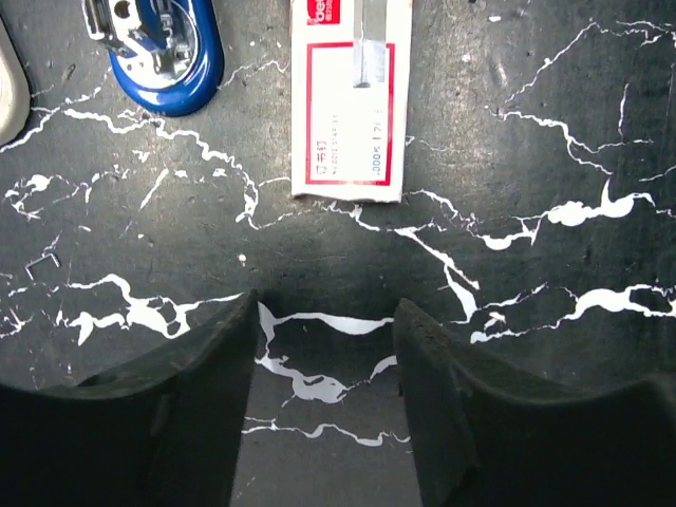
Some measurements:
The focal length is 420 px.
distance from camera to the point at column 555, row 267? 147 millimeters
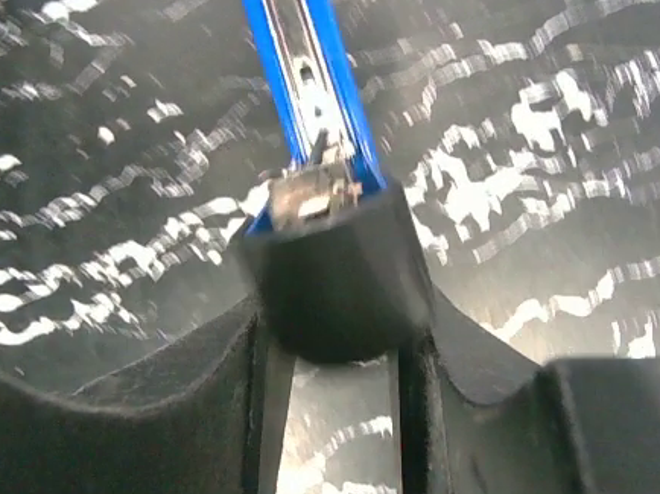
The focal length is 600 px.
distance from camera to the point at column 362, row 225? 99 millimeters
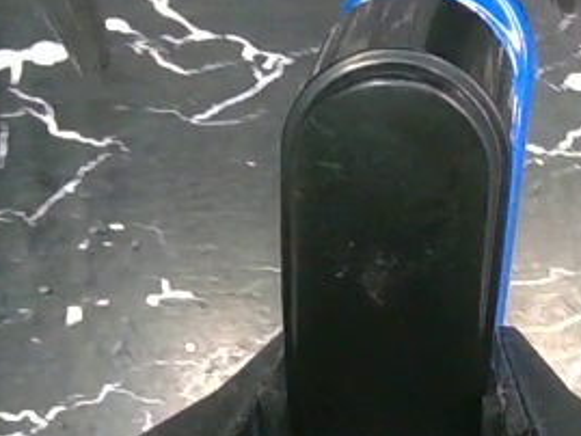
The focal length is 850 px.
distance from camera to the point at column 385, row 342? 106 millimeters
